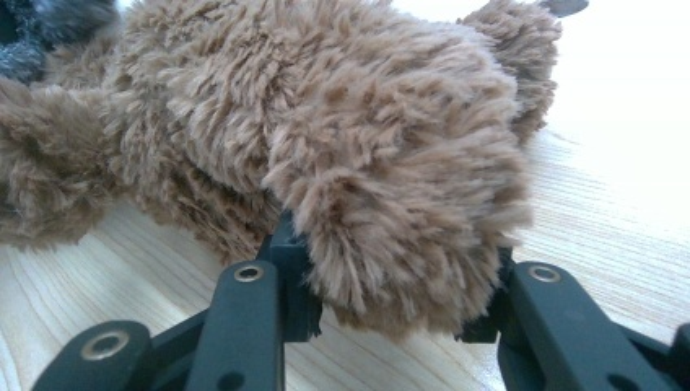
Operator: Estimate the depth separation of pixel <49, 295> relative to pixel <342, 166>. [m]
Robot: 0.141
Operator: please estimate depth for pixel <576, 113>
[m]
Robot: 0.197
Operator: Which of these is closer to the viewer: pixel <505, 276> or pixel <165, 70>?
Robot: pixel <505, 276>
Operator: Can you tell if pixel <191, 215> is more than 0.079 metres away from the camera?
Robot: Yes
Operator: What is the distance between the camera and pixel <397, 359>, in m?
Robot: 0.129
